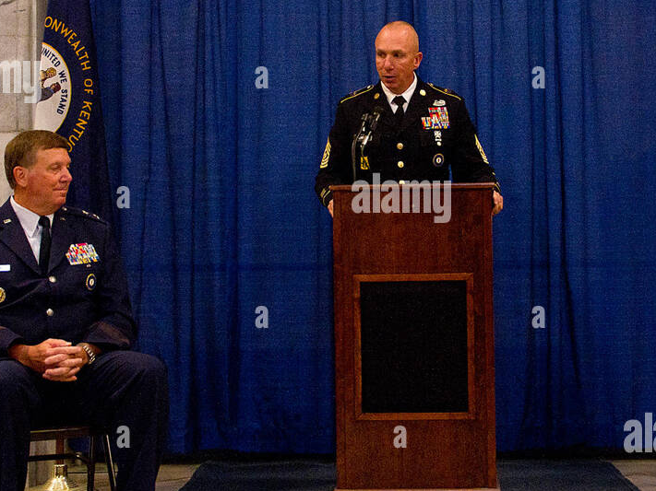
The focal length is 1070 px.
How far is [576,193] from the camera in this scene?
5.25 metres

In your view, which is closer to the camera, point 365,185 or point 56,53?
point 365,185

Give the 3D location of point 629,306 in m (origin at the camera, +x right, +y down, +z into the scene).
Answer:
(1.49, 0.30, 5.20)

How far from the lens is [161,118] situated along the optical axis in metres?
5.40

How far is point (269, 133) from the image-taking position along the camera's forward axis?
211 inches

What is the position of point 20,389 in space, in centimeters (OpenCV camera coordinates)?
(-93, 44, 331)

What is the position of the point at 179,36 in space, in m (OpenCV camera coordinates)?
(-0.74, -1.05, 5.40)

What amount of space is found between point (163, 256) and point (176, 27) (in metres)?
1.15

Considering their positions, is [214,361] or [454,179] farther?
[214,361]

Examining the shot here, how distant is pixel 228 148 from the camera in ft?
17.7

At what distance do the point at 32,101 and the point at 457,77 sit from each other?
6.65ft

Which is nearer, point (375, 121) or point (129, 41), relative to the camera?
point (375, 121)

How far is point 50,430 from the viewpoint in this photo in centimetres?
351

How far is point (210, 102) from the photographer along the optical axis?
5386mm

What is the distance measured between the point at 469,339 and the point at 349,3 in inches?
87.0

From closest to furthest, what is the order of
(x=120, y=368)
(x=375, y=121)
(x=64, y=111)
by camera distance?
(x=120, y=368), (x=375, y=121), (x=64, y=111)

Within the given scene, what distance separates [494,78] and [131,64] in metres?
1.81

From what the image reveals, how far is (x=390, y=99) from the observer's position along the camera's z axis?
166 inches

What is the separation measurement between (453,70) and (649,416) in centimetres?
198

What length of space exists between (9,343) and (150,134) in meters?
2.18

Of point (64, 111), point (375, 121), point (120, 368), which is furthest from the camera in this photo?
point (64, 111)

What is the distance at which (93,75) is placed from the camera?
4.88 metres

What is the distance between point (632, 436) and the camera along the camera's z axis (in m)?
5.17
